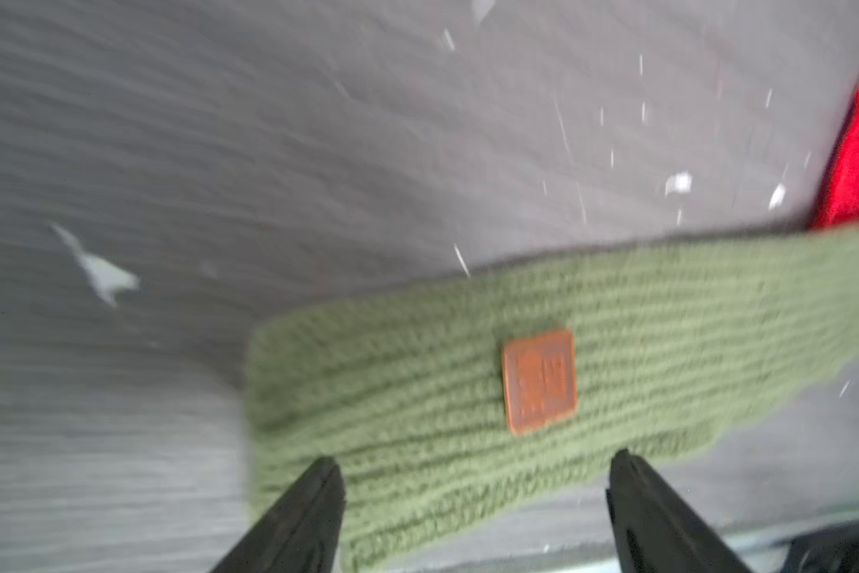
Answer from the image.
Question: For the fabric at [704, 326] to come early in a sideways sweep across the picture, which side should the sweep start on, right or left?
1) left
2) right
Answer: 2

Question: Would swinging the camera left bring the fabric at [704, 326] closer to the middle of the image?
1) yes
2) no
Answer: 2

